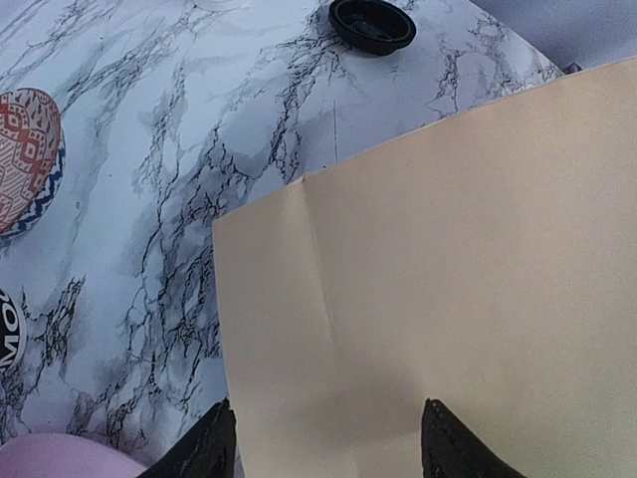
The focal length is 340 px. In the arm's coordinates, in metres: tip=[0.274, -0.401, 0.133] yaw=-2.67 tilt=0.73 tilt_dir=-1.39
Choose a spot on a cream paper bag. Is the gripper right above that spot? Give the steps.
Cream paper bag: pixel (454, 266)
Spot straight below the gripper: (283, 375)
Error right in the picture ≈ 0.034 m
Error up in the picture ≈ 0.045 m
Picture right, in the arm's axes = (cos(yaw), sin(yaw)) = (cos(-2.67), sin(-2.67)) = (-0.891, -0.454)
Picture up, in the arm's axes = (-sin(yaw), cos(yaw)) = (0.454, -0.891)
Move = error right × picture right + error up × picture up = 0.034 × (-0.891, -0.454) + 0.045 × (0.454, -0.891) = (-0.010, -0.056) m
Goal = tip + move = (0.274, -0.401) + (-0.010, -0.056) = (0.264, -0.457) m
Distance to move = √((-0.010)² + (-0.056)²) = 0.057 m
Lined up (within 0.02 m)? 0.057 ≥ 0.02, so no
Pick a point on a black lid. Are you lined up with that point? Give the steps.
Black lid: pixel (372, 25)
Spot straight below the gripper: (283, 375)
Error right in the picture ≈ 0.082 m
Error up in the picture ≈ 0.329 m
Picture right, in the arm's axes = (cos(yaw), sin(yaw)) = (cos(-2.67), sin(-2.67)) = (-0.891, -0.454)
Picture up, in the arm's axes = (-sin(yaw), cos(yaw)) = (0.454, -0.891)
Move = error right × picture right + error up × picture up = 0.082 × (-0.891, -0.454) + 0.329 × (0.454, -0.891) = (0.076, -0.330) m
Goal = tip + move = (0.274, -0.401) + (0.076, -0.330) = (0.350, -0.731) m
Distance to move = √(0.076² + (-0.330)²) = 0.339 m
Lined up (within 0.02 m)? 0.339 ≥ 0.02, so no
